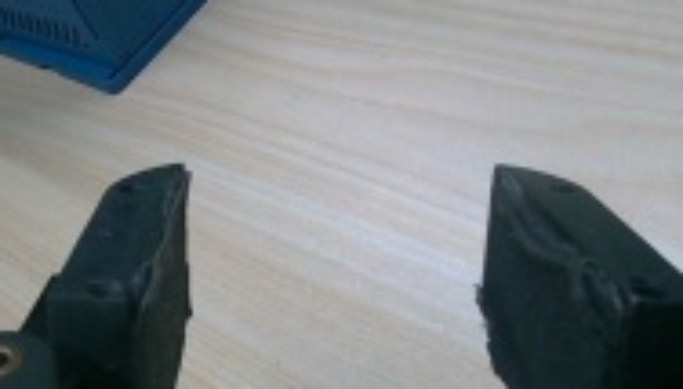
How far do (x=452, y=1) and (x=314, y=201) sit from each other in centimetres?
9.0

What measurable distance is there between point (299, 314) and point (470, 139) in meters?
0.070

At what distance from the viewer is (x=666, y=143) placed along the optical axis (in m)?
0.210

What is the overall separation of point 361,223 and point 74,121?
0.427 feet

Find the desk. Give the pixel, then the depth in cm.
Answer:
(677,12), 23.8 cm

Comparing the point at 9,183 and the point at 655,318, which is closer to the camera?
the point at 655,318

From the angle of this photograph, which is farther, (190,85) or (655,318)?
(190,85)

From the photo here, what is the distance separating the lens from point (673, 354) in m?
0.073

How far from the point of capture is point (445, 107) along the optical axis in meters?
0.241

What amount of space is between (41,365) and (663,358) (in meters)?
0.055

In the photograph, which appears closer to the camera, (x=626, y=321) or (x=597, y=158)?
(x=626, y=321)

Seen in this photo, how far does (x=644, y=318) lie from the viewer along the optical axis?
7.1 cm

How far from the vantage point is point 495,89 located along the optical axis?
0.785ft

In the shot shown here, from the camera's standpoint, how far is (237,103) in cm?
26.9

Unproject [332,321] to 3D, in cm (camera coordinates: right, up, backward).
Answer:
(-0.3, -3.2, -20.4)

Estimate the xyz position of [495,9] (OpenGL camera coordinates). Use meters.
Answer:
(0.050, 0.061, -0.262)

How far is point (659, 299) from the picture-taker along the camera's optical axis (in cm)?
7.2

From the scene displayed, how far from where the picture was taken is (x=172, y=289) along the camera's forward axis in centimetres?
8.8
